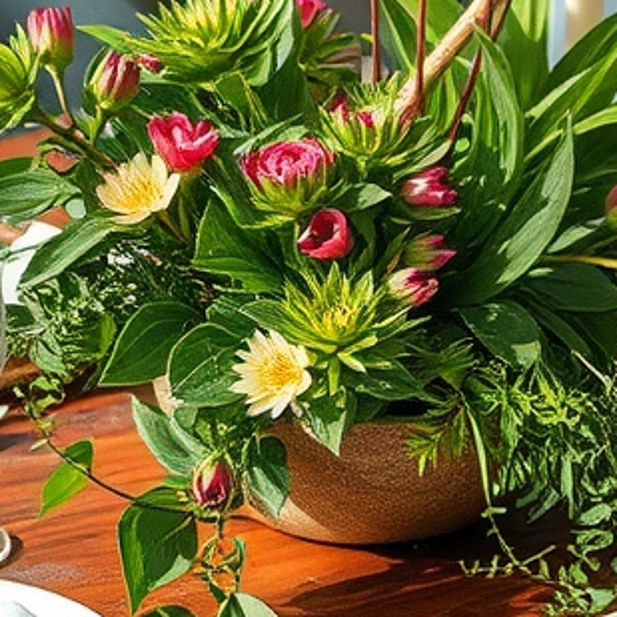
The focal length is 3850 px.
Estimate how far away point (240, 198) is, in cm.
158.2
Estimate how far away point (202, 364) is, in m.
1.55
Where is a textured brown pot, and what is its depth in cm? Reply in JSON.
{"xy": [372, 488], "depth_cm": 160.2}
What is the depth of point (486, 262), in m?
1.59
